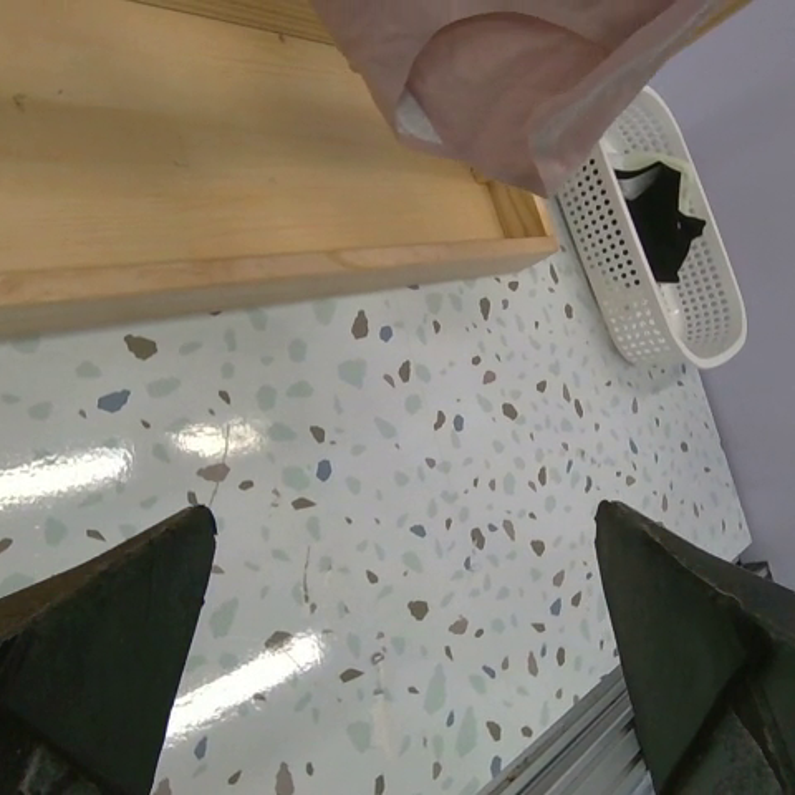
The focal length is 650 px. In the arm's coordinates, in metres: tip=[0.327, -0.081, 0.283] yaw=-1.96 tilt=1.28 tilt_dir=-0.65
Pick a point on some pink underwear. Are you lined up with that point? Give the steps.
Pink underwear: at (514, 83)
Spot straight below the gripper: (92, 578)
Gap right in the image ≈ 0.101 m
Gap up in the image ≈ 0.232 m
Image right, in the arm's axes = (cos(yaw), sin(yaw)) = (cos(-1.96), sin(-1.96)) = (-0.379, -0.925)
Image up, in the arm's axes = (-sin(yaw), cos(yaw)) = (0.925, -0.379)
Move = gap right · image right + gap up · image up = 0.101 · (-0.379, -0.925) + 0.232 · (0.925, -0.379) = (0.176, -0.181) m
Goal = tip + move = (0.327, -0.081) + (0.176, -0.181) = (0.503, -0.262) m
Length of the move = √(0.176² + (-0.181)²) = 0.252 m
Lined up (within 0.02 m)? 0.252 ≥ 0.02, so no
